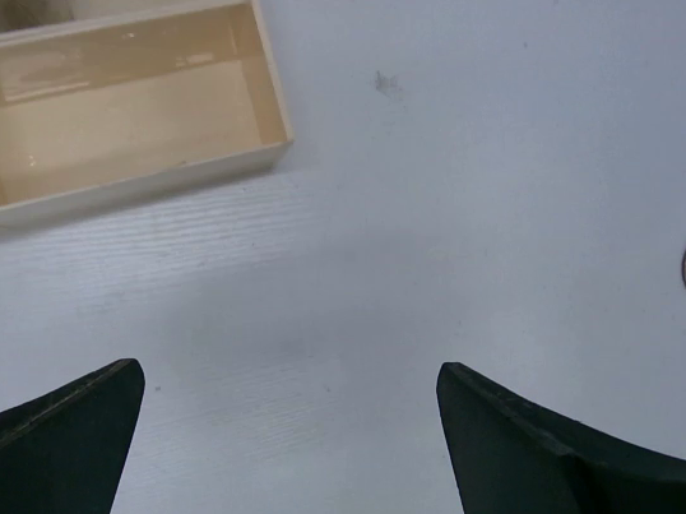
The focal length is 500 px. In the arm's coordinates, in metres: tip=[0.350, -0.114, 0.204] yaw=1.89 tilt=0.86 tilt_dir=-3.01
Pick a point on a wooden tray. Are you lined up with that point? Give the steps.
Wooden tray: at (276, 120)
Going straight down, the gripper lands at: (242, 326)
Offset right in the picture ~ 0.012 m
Offset up in the picture ~ 0.114 m
Picture right, in the arm's axes = (cos(yaw), sin(yaw)) = (cos(1.89), sin(1.89)) = (-0.314, 0.949)
Picture up, in the arm's axes = (-sin(yaw), cos(yaw)) = (-0.949, -0.314)
Move = offset right * picture right + offset up * picture up = 0.012 * (-0.314, 0.949) + 0.114 * (-0.949, -0.314) = (-0.112, -0.024) m
New position = tip + move = (0.350, -0.114) + (-0.112, -0.024) = (0.238, -0.138) m
Length of the move = sqrt((-0.112)**2 + (-0.024)**2) = 0.115 m
Lined up (within 0.02 m)? 0.115 >= 0.02, so no
